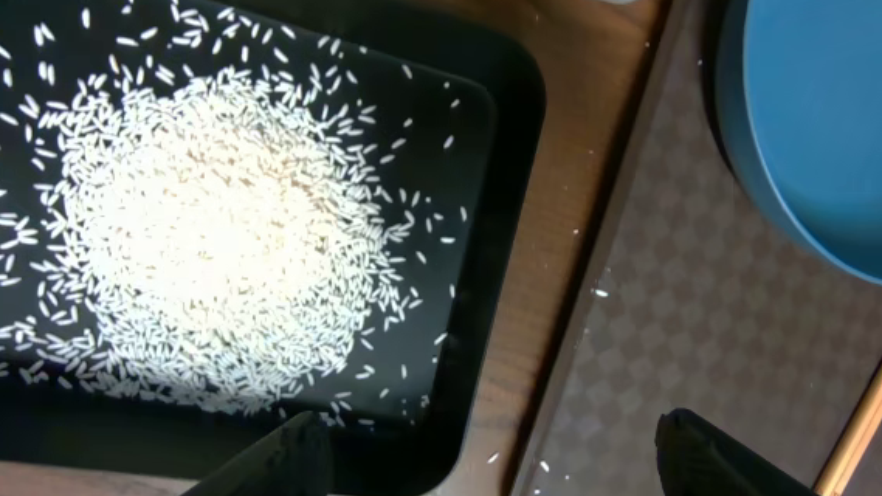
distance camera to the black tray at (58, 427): 19 cm
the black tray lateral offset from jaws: left by 17 cm
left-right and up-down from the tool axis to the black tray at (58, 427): left by 17 cm, down by 7 cm
